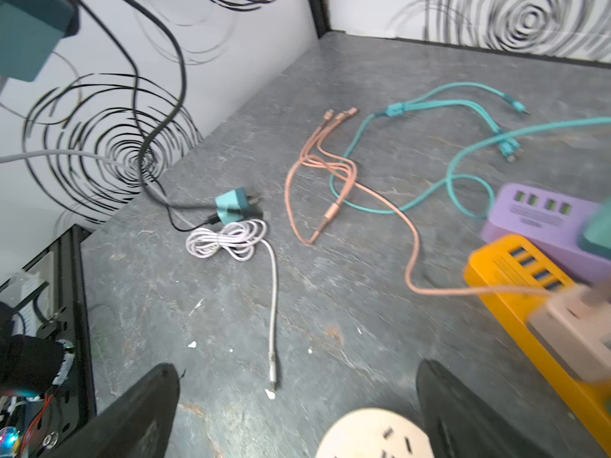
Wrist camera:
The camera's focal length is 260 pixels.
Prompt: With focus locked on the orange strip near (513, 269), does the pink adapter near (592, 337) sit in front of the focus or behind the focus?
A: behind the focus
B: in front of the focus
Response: B: in front of the focus

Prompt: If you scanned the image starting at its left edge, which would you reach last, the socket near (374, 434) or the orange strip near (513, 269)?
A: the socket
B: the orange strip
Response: B: the orange strip

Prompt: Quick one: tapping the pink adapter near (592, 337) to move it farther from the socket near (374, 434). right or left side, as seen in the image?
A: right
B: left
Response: B: left

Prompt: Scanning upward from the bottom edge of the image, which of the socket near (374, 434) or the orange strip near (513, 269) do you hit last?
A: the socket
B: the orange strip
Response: B: the orange strip

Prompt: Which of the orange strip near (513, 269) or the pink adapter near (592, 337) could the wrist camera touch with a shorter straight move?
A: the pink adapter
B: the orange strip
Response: A: the pink adapter

